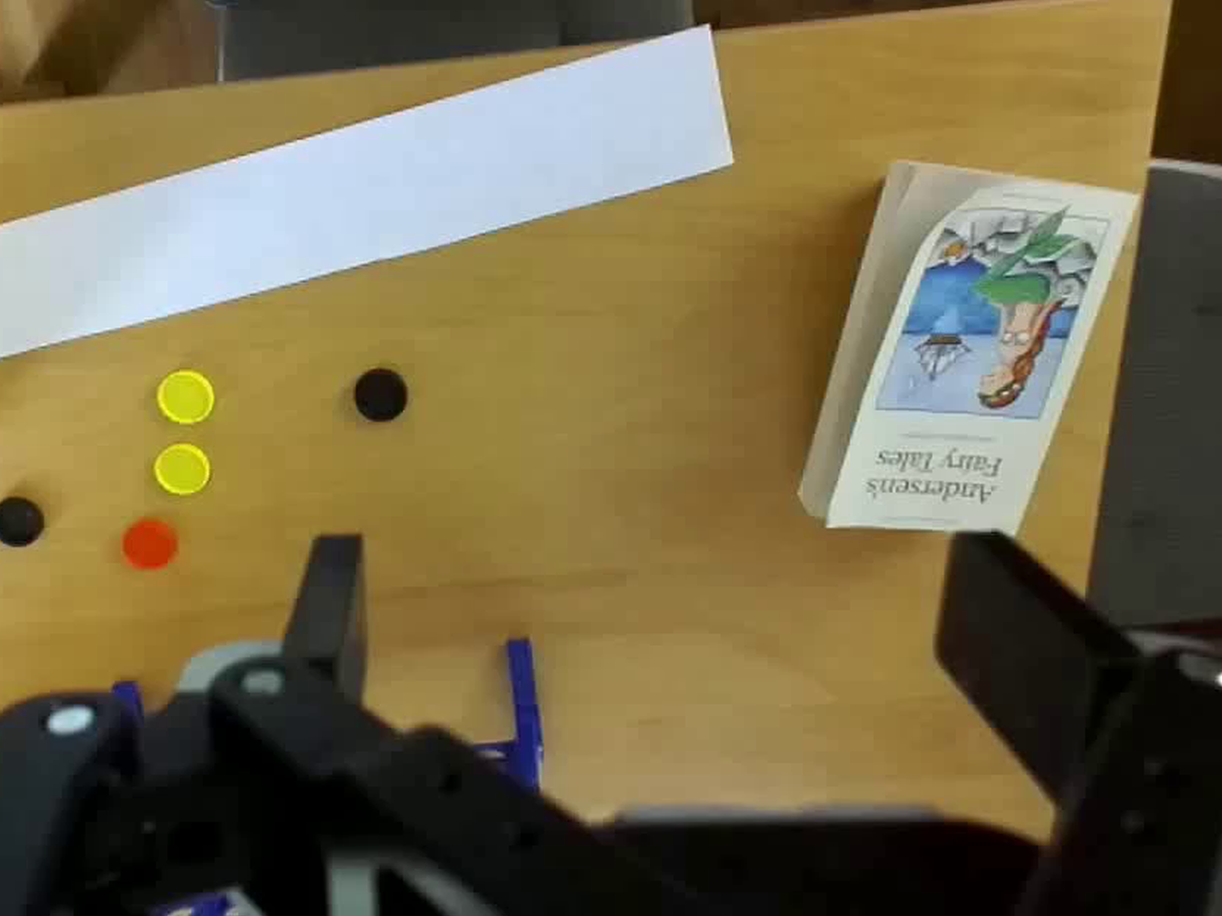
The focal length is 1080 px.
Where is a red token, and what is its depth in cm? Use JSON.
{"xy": [149, 543], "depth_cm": 68.1}
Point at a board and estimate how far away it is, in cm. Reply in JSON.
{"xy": [522, 728], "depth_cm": 66.9}
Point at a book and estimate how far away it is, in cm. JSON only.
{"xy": [963, 360], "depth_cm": 57.2}
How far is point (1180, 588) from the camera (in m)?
1.00
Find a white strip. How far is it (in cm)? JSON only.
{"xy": [216, 235], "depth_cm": 60.8}
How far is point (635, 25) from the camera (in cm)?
77.7
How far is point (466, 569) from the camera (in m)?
0.69
